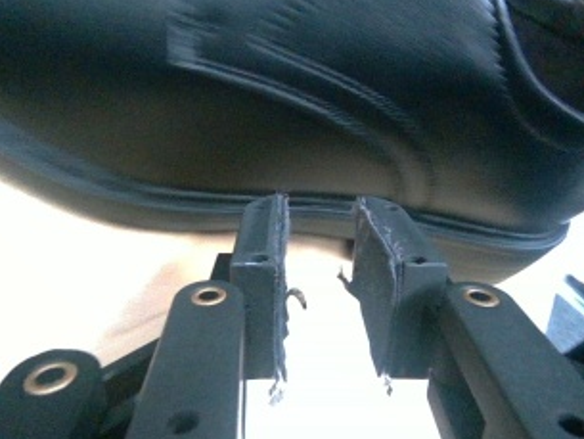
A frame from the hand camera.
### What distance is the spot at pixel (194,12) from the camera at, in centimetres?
roughly 10.2 centimetres

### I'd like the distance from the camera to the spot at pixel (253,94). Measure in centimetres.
roughly 11.1 centimetres

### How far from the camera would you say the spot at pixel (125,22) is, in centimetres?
roughly 10.3 centimetres

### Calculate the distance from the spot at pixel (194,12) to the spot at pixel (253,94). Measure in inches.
roughly 1.0 inches

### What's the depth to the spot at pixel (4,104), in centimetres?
roughly 11.6 centimetres

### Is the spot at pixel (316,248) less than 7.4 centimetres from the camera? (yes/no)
no

